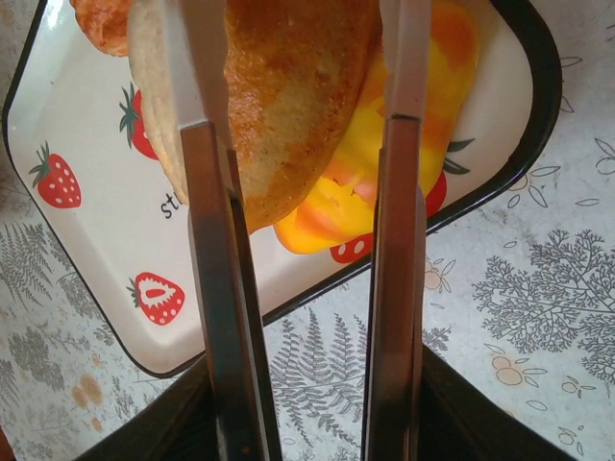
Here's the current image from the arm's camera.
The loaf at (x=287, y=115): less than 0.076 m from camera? no
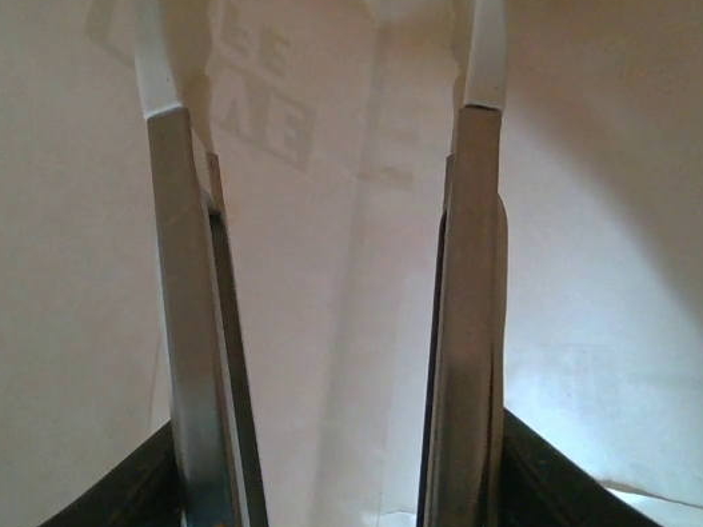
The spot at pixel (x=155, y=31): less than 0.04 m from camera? no
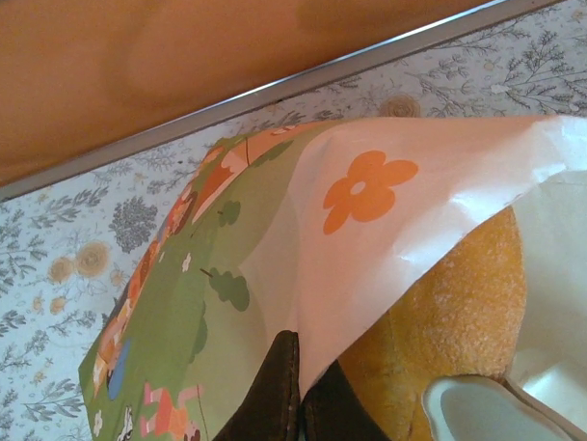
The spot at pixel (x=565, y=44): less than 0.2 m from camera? no
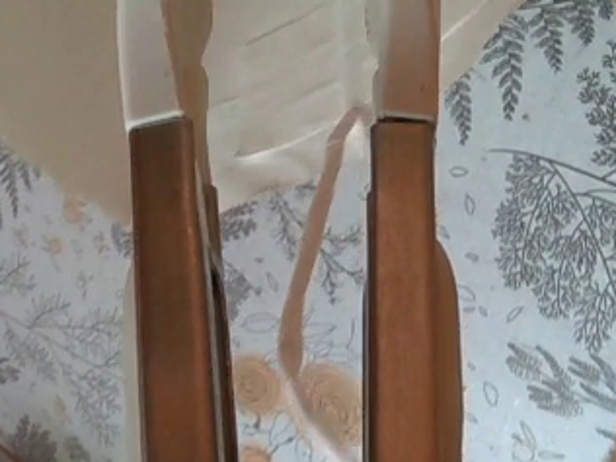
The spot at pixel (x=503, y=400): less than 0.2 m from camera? no
